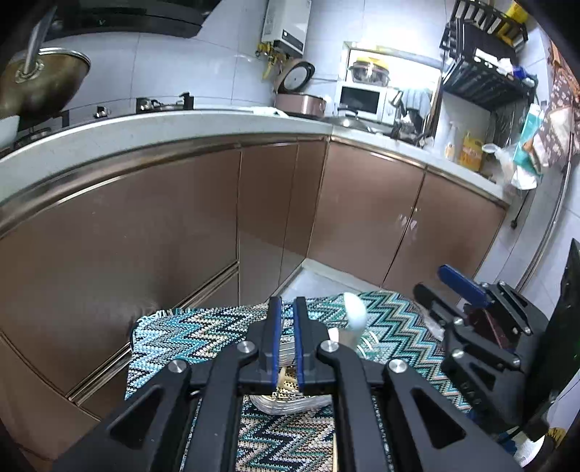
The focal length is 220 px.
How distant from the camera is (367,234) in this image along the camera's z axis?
1006mm

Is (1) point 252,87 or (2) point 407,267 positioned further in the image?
(1) point 252,87

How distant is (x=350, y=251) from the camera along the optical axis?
3.574 feet

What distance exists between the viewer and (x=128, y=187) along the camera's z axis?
24.8cm

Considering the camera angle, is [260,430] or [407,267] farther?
[407,267]

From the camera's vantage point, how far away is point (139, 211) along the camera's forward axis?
28.1 cm

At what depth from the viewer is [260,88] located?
112.1 cm

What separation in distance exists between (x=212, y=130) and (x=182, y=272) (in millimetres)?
283

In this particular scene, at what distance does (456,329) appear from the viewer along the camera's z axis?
0.359ft

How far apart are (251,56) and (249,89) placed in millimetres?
216

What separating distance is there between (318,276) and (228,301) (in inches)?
27.74

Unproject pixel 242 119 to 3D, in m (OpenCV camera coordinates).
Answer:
(-0.089, -0.251, 0.393)

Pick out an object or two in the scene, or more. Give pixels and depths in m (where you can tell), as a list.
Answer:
- thin pale stick (335,452)
- clear glass dish (290,401)
- white countertop (181,127): 0.281 m
- white spoon (355,316): 0.208 m

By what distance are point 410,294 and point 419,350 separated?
764mm

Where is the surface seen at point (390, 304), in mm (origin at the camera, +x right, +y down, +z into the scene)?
(236, 136, 459)

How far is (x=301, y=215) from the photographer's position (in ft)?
3.076

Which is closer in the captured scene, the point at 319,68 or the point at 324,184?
the point at 324,184

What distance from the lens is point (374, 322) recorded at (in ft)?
1.350
